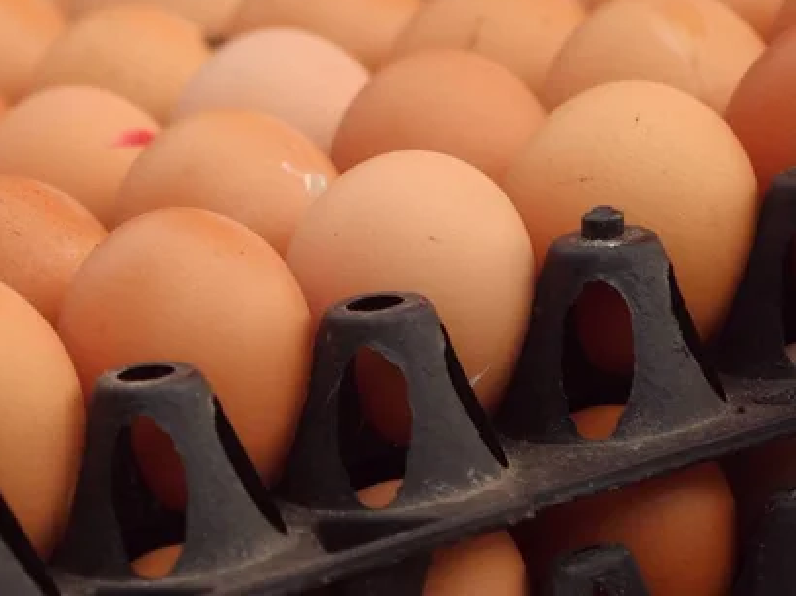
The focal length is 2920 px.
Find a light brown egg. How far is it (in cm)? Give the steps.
Position in the image: (196, 329)
Edge pixels: (110, 235), (294, 434)
Span in the image = sqrt((294 - 110)^2 + (434 - 235)^2) = 271 px
Physical span: about 4.7 cm
Depth = focal length * physical span / span in the image = 2920 * 4.7 / 271 = 50.6 cm
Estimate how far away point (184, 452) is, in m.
0.480
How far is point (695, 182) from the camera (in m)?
0.541
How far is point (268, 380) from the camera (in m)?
0.508
